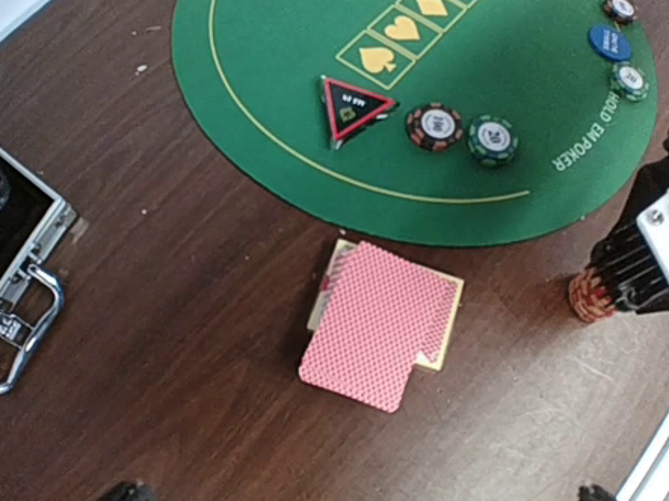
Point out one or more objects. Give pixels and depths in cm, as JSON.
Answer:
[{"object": "black triangular marker", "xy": [355, 107], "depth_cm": 38.9}, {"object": "blue button", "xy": [609, 41], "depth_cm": 43.4}]

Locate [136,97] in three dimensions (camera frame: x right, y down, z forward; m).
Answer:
(-0.172, -0.132, 0.405)

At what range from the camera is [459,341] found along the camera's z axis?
346 millimetres

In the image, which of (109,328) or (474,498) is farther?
(109,328)

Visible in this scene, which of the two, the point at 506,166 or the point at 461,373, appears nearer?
the point at 461,373

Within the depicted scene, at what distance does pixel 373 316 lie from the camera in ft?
1.028

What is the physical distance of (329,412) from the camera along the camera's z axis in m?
0.329

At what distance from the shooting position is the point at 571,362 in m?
0.341

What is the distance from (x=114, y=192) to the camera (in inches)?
14.80

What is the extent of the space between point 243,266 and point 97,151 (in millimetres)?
165

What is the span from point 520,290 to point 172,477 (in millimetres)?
282

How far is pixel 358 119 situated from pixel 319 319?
0.526 ft

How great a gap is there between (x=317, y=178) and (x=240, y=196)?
0.195 feet

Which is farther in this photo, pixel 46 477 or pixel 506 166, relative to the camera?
pixel 506 166

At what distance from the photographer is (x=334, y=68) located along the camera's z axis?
1.354ft

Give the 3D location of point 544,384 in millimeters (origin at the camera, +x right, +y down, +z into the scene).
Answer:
(151, 96, 336)

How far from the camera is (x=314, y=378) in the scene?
30.2 centimetres

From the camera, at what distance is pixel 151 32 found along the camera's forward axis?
0.428m
